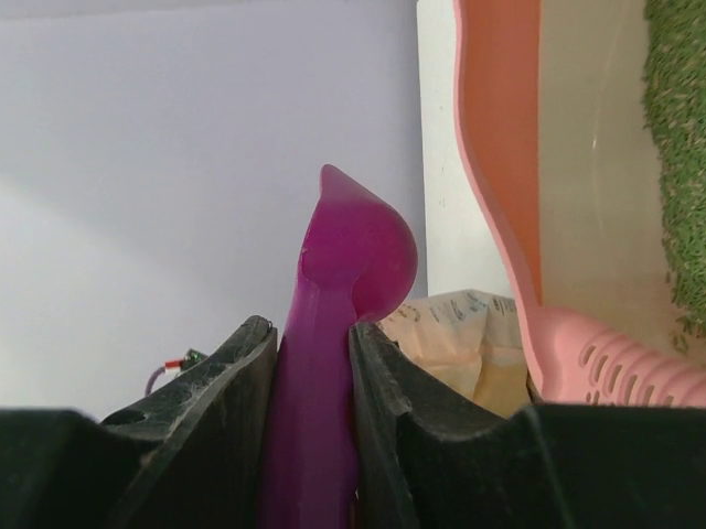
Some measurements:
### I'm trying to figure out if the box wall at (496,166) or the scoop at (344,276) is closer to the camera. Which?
scoop

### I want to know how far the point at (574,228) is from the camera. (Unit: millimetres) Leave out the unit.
344

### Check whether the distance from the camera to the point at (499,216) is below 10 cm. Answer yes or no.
No.

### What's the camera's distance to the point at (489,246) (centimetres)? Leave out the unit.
64.3

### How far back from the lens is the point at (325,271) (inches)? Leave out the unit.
6.5

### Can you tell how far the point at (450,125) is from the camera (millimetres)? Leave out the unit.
769

